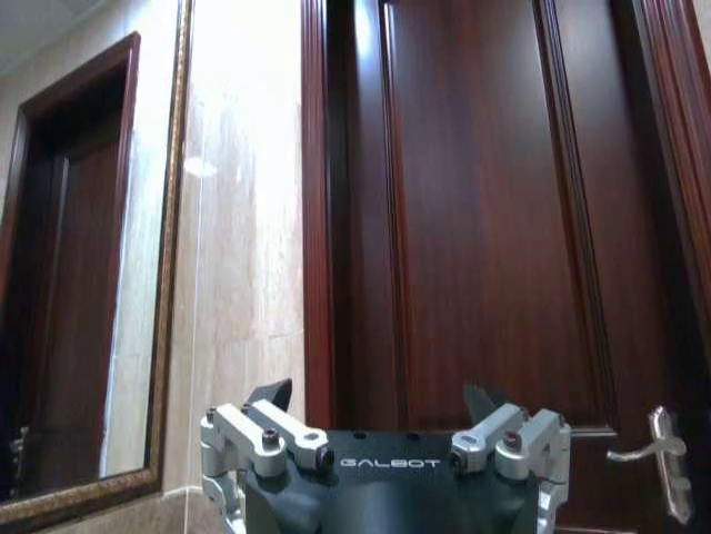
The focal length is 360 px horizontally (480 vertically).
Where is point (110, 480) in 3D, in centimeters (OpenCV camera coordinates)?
(-49.4, 30.4, 69.7)

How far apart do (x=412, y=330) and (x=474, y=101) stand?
47.0cm

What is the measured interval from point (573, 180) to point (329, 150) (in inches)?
23.46

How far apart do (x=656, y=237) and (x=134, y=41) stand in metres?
1.783

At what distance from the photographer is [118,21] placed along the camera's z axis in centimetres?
152.5

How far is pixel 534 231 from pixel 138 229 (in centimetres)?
125.6

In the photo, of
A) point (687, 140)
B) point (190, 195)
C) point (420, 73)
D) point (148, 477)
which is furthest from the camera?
point (190, 195)

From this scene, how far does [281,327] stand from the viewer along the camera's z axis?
97.0cm

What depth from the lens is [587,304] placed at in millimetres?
763

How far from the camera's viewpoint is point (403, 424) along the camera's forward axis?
2.971 feet

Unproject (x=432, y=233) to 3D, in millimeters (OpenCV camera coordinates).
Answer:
(180, -76, 933)

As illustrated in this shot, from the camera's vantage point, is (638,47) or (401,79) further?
(401,79)

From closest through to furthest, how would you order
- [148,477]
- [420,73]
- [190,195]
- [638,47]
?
1. [638,47]
2. [148,477]
3. [420,73]
4. [190,195]

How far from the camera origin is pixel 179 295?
1074 millimetres

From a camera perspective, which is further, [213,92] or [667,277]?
[213,92]

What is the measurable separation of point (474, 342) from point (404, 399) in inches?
8.10

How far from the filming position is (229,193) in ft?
3.659

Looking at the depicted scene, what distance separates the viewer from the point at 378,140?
3.385ft

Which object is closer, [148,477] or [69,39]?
[148,477]

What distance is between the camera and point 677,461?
658 mm

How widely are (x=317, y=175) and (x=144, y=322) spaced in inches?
26.66

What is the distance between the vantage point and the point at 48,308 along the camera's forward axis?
5.102ft

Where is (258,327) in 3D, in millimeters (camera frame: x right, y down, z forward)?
(-290, 115, 999)
